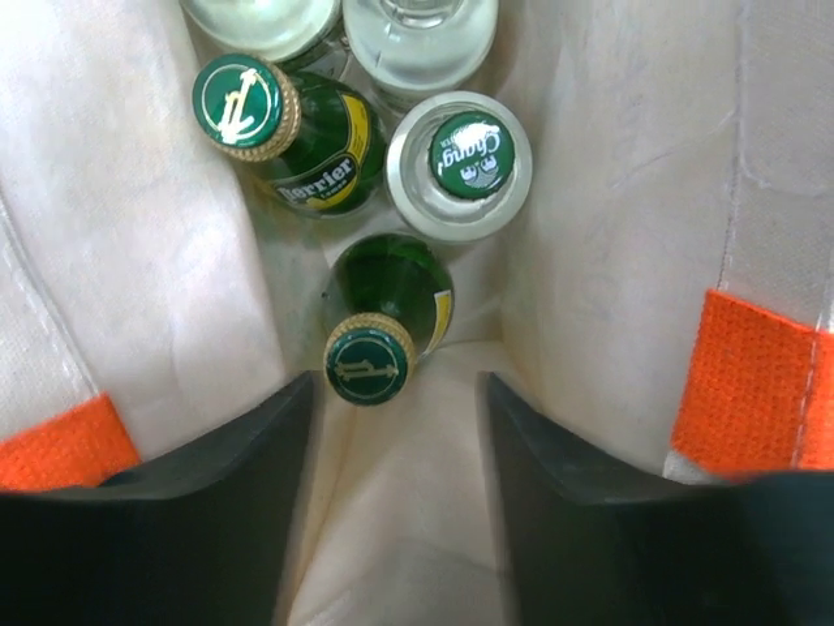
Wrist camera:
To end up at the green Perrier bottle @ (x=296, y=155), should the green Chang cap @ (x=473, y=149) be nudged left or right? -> left
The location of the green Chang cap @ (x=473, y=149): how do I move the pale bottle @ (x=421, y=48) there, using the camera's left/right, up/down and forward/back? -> 16 mm right, 53 mm down, 40 mm back
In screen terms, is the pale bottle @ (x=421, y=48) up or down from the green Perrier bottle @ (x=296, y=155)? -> up
